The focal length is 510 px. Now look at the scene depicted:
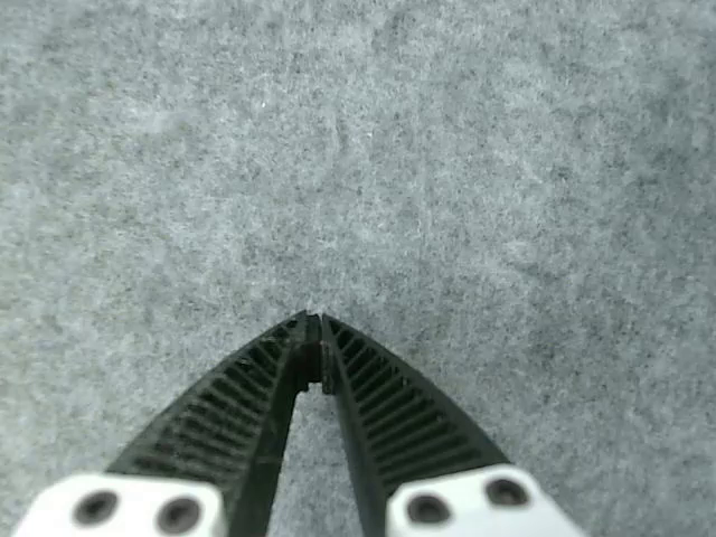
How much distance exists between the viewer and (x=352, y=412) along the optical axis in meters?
0.096

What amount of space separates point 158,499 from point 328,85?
4.39 inches

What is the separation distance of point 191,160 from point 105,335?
5.3 centimetres

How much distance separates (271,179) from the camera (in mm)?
141

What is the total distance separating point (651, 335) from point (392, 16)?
0.380 ft

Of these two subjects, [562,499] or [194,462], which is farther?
[562,499]

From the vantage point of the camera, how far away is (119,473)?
7.8cm

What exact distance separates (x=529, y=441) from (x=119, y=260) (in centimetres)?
12.2

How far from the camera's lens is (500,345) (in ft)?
0.462

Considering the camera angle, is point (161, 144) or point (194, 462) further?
point (161, 144)

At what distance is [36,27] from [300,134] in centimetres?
7.9

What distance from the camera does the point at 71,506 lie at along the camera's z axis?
2.71 inches

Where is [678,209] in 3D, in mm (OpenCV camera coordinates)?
(93, -15, 146)

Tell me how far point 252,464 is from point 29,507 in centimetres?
9.1

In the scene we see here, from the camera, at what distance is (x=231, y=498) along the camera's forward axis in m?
0.075

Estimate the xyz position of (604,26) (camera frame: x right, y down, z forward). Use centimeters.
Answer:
(7.3, -6.8, 14.8)

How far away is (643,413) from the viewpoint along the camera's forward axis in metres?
0.142

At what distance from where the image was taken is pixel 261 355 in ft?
0.366

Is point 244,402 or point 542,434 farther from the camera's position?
point 542,434

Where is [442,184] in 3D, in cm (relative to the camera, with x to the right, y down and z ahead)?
(2.5, -2.2, 14.3)

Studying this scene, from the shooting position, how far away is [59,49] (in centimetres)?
14.1
